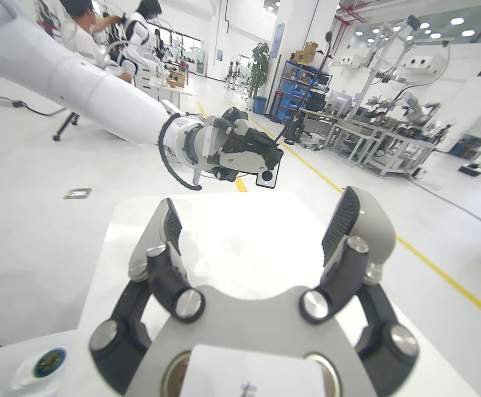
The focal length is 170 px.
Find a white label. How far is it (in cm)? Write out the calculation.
Pixel: (216, 371)
Edge pixels: (186, 370), (321, 370)
Size in pixels = 321 - 186 = 135 px
True size: about 3.4 cm
Distance from the camera = focal length * true size / size in pixels = 170 * 3.4 / 135 = 4.3 cm
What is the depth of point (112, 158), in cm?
170.1
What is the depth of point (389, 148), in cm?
330.1
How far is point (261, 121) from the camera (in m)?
4.665
